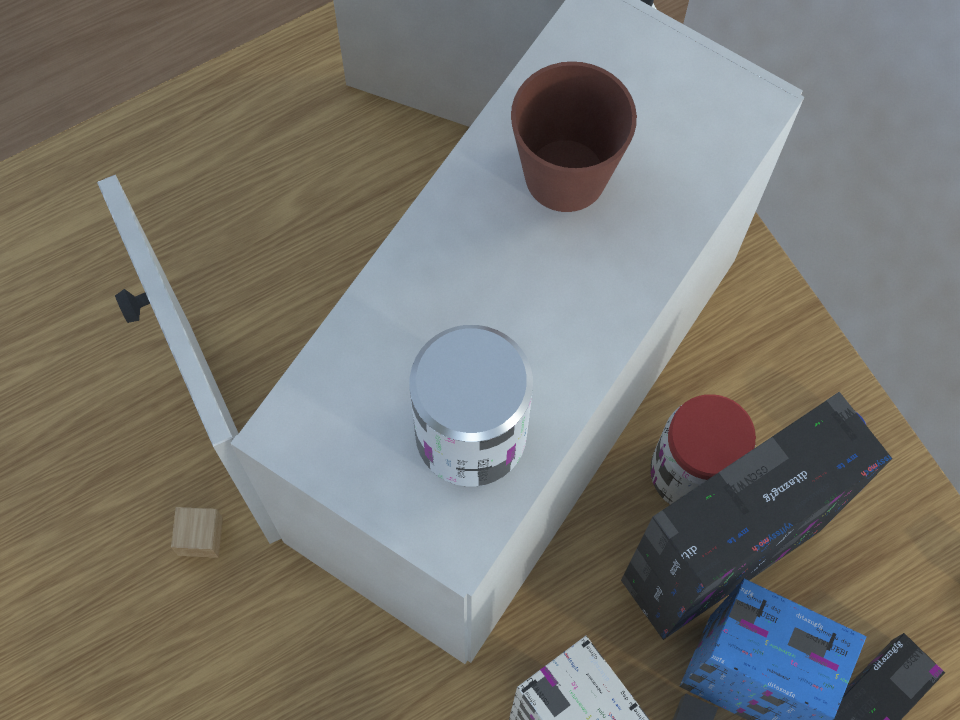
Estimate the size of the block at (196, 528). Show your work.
Physical size ~ 4.0 cm
Opposite edges: (194, 556), (199, 508)
Size in pixels = sqrt((199 - 194)**2 + (556 - 508)**2) = 48 px
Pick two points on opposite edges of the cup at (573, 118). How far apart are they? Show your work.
Physical size ~ 9.9 cm
Opposite edges: (531, 194), (601, 68)
Size in pixels = sqrt((601 - 531)**2 + (194 - 68)**2) = 144 px
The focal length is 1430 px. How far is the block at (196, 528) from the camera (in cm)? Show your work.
Depth = focal length * physical size / size in pixels = 1430 * 4.0 / 48 = 119.2 cm
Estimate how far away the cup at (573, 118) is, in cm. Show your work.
Depth = focal length * physical size / size in pixels = 1430 * 9.9 / 144 = 98.3 cm
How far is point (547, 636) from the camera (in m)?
1.201
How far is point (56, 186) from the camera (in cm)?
134.2
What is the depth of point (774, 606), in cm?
105.1
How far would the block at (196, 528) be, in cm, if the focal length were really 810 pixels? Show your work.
Depth = focal length * physical size / size in pixels = 810 * 4.0 / 48 = 67.5 cm
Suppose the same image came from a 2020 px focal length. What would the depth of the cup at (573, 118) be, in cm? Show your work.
Depth = focal length * physical size / size in pixels = 2020 * 9.9 / 144 = 138.9 cm
